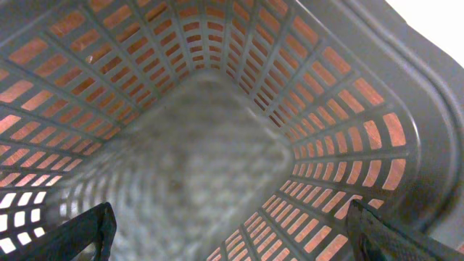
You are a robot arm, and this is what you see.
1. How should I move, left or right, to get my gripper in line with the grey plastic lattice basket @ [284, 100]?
right
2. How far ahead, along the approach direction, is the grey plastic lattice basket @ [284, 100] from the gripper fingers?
21.8 cm
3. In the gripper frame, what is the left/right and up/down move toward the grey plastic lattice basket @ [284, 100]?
right by 6.6 cm, down by 2.5 cm
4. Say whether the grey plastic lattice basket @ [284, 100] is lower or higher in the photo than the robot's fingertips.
higher
